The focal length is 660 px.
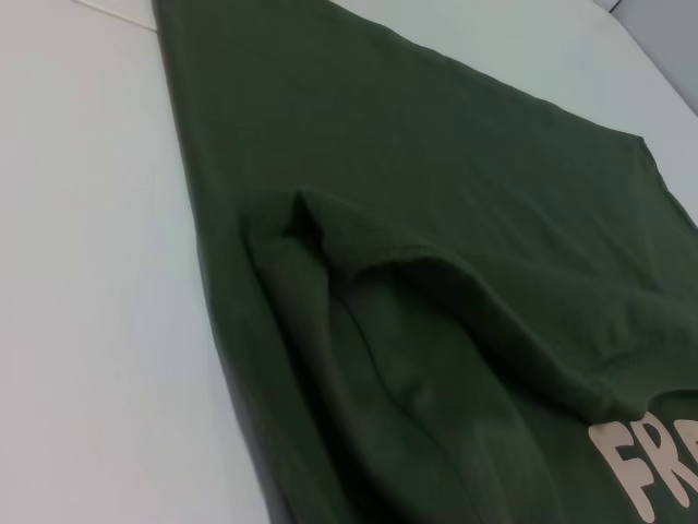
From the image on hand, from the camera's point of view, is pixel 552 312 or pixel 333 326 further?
pixel 552 312

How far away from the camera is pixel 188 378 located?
0.21m

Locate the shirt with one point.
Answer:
[436, 164]

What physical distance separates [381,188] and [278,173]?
0.223ft

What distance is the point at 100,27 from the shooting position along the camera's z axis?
0.978 ft

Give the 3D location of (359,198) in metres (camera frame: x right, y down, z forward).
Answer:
(0.009, -0.034, 0.324)

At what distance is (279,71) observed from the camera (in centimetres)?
35.6

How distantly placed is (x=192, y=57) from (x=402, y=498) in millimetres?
223

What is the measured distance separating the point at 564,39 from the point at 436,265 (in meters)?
0.60

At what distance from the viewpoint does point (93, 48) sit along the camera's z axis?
285 millimetres

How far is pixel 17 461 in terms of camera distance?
164 millimetres

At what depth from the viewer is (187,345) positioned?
0.21 metres

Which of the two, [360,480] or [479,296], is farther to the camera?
[479,296]

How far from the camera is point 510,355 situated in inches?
11.81

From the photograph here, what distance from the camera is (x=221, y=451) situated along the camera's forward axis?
0.646 ft

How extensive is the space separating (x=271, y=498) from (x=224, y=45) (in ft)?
0.77

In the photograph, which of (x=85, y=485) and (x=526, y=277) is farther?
(x=526, y=277)

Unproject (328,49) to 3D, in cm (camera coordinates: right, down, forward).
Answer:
(-0.8, -13.3, 40.8)
